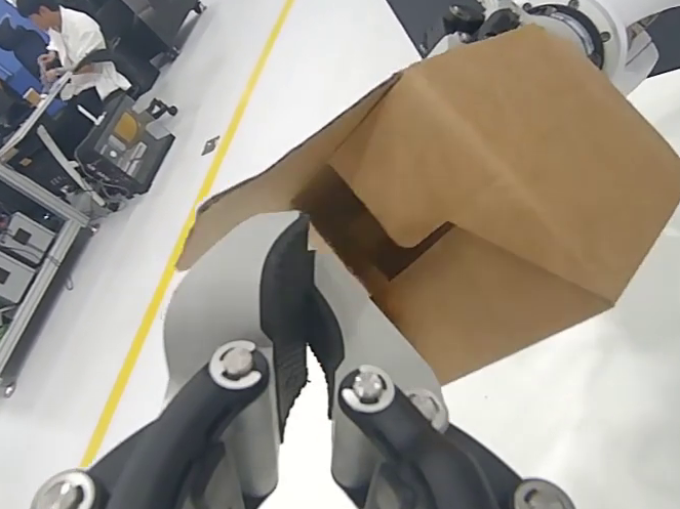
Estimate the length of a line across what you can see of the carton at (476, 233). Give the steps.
Actual size: about 8.6 cm
Endpoints: (377, 86), (545, 336)
Size in the image = sqrt((545 - 377)^2 + (336 - 86)^2) = 301 px
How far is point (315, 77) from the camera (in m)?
2.444
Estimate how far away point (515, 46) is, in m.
0.160
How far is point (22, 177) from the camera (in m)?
2.954
